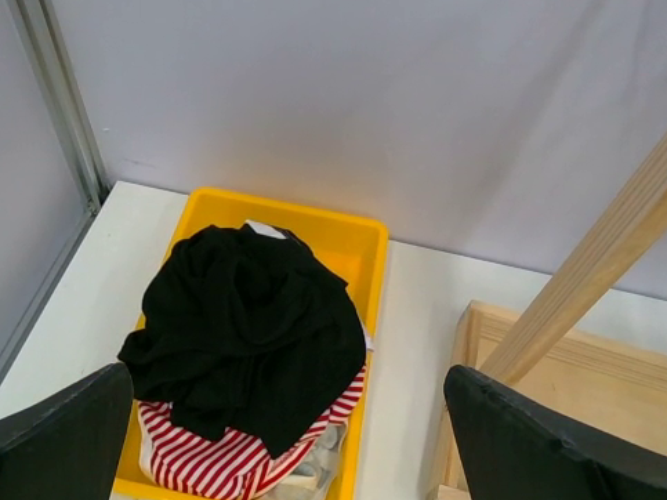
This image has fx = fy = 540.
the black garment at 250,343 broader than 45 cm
No
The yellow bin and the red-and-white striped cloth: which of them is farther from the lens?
The yellow bin
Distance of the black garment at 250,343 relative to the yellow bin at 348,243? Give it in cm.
29.3 cm
